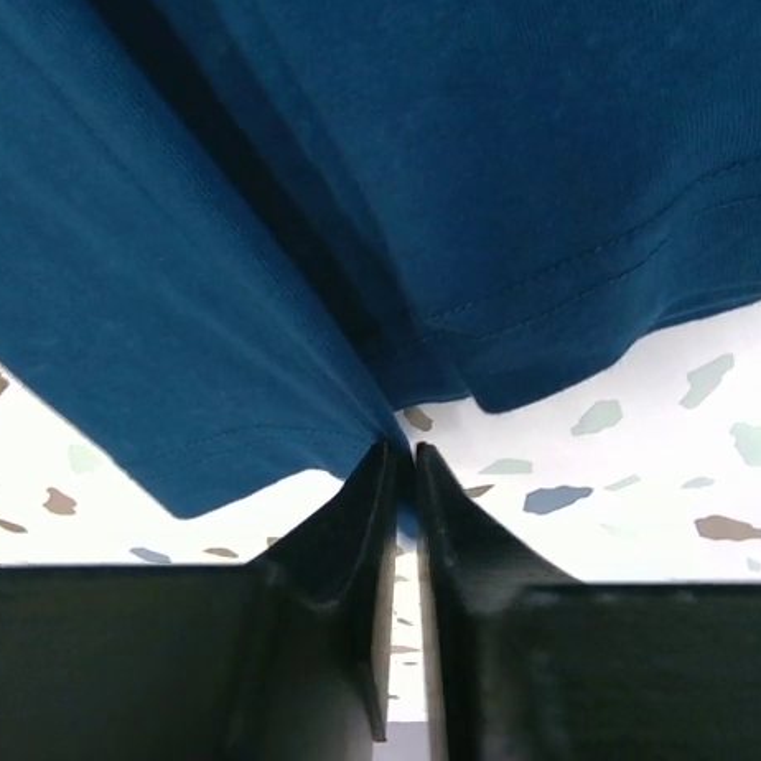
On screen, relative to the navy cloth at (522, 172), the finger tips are lower.
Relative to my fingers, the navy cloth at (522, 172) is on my right.
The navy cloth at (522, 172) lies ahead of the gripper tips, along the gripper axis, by 0.3 in.
